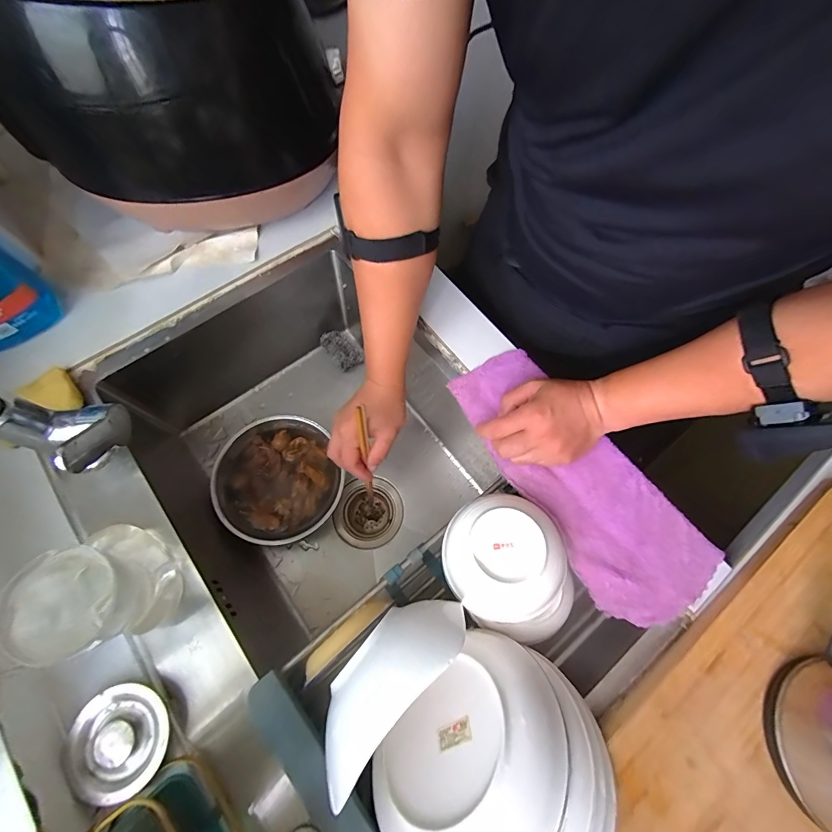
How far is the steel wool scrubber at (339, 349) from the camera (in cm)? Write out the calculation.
Edge pixels: (327, 332), (357, 367)
True size ≈ 8.2 cm
Apparent size = √((357 − 327)² + (367 − 332)²) = 46 px
Focal length ≈ 390 px
Depth = focal length × true size / apparent size = 390 × 8.2 / 46 = 69.5 cm
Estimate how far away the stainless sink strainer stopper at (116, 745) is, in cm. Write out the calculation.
Edge pixels: (116, 684), (116, 806)
True size ≈ 10.5 cm
Apparent size = 806 − 684 = 122 px
Depth = focal length × true size / apparent size = 390 × 10.5 / 122 = 33.6 cm
